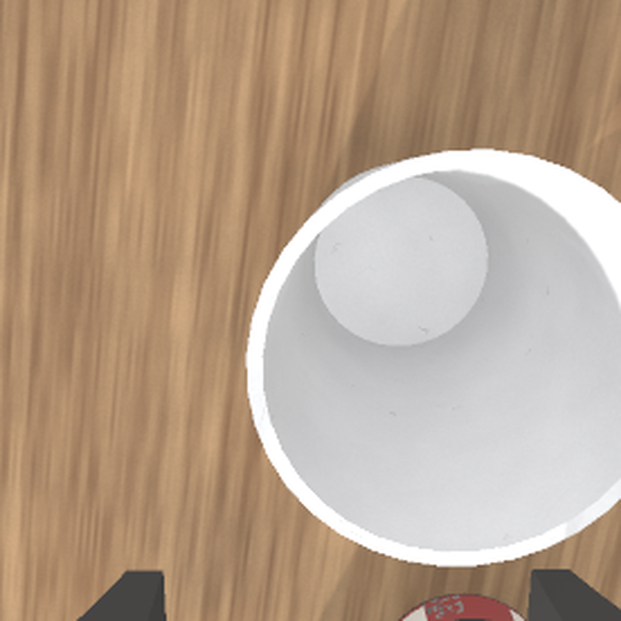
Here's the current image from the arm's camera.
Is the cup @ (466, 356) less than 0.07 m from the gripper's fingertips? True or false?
False

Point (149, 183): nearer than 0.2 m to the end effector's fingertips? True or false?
True

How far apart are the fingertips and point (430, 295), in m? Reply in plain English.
Something like 0.120 m.

